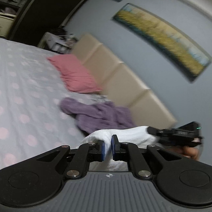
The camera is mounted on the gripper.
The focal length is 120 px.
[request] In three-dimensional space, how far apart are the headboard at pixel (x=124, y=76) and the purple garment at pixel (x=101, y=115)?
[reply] 0.64 m.
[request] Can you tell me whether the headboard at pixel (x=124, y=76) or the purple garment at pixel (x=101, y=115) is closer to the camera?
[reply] The purple garment.
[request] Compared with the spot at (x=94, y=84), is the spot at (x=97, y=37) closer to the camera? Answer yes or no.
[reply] No.
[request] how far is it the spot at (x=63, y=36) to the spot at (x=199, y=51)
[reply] 2.24 m.
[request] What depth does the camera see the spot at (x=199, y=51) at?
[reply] 0.99 m.
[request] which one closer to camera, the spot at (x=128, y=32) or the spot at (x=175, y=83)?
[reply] The spot at (x=175, y=83).
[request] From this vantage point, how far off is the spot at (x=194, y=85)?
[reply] 1.05 m.
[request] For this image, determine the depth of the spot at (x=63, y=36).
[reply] 1.96 m.
